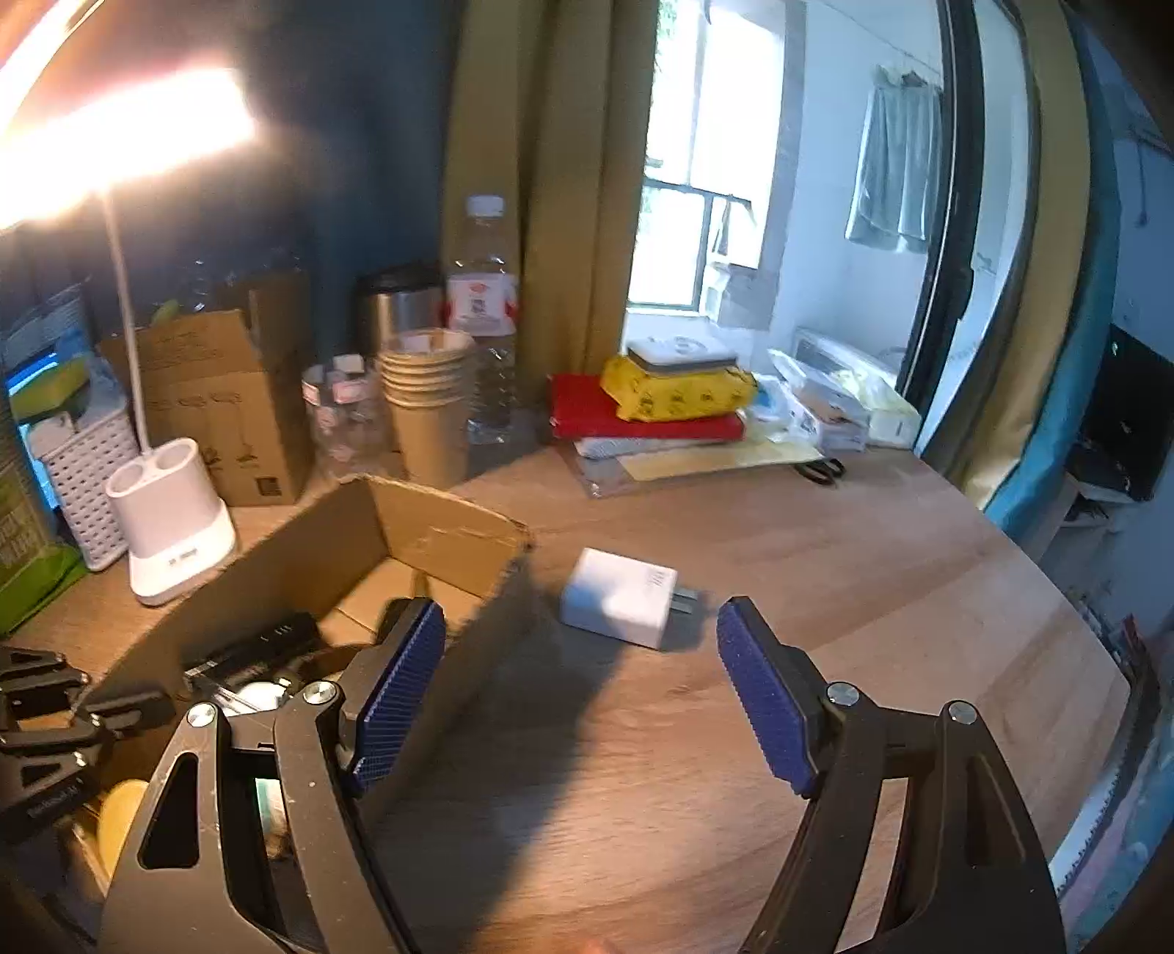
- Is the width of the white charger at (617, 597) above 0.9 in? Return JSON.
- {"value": true}
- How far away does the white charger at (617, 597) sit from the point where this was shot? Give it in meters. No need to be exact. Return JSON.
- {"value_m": 0.24}
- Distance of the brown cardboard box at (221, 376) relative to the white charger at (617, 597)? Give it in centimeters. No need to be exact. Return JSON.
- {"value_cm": 32}
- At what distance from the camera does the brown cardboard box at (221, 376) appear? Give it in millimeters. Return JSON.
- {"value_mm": 248}
